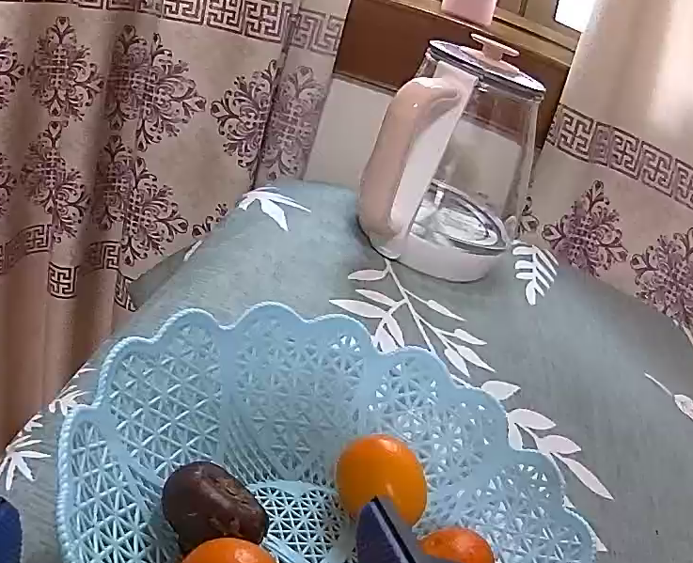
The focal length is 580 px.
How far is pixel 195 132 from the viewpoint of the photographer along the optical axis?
66.0cm

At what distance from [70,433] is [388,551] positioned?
103mm

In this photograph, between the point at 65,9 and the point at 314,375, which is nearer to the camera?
the point at 314,375

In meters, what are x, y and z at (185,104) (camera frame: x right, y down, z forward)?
(-0.180, -0.213, 0.648)

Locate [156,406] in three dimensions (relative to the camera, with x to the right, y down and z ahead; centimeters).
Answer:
(-7.2, 4.8, 20.9)

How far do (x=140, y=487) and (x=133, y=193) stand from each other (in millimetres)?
587

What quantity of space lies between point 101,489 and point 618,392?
41.3 centimetres

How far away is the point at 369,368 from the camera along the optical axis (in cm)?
27.8

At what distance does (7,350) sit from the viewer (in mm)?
789

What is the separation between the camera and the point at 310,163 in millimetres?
748

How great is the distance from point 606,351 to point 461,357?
0.191 metres

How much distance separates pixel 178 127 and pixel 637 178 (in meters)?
0.568

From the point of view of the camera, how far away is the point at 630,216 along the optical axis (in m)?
0.675

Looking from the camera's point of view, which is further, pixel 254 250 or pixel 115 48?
pixel 115 48

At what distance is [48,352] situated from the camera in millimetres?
786

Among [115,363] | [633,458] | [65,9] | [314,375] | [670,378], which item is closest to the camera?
[115,363]

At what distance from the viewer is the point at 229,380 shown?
0.243 meters

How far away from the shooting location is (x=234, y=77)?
0.630m

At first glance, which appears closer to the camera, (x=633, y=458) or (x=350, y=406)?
(x=350, y=406)

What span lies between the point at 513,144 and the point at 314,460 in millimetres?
355

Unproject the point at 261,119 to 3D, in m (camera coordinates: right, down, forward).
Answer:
(-0.091, -0.189, 0.655)

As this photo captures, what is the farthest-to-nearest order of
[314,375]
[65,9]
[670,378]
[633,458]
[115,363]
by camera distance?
[65,9] > [670,378] > [633,458] > [314,375] > [115,363]

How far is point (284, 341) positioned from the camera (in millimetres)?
262
